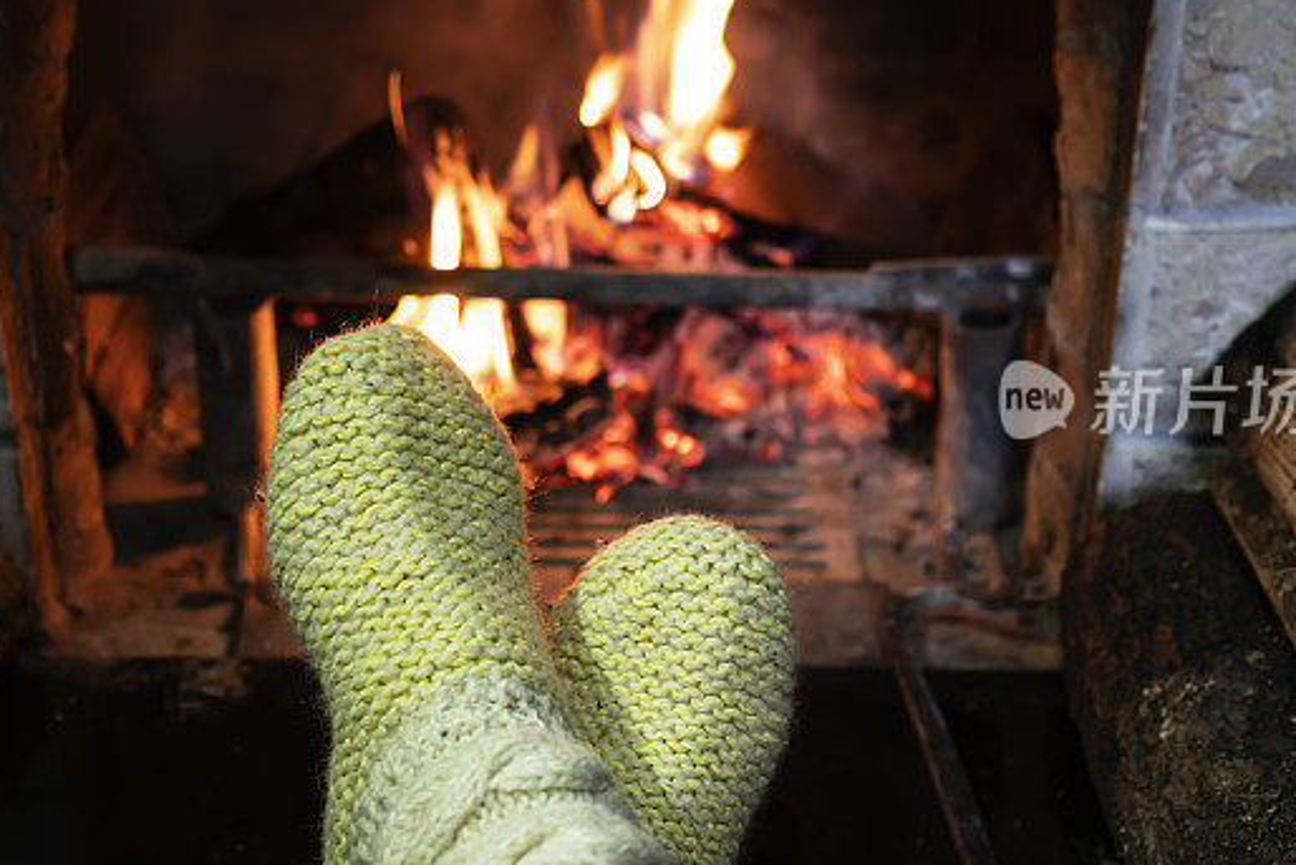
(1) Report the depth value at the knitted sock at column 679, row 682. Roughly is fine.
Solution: 1.0 m.
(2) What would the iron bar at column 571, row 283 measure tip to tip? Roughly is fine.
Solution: 0.5 m.
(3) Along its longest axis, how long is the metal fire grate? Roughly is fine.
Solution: 0.5 m.
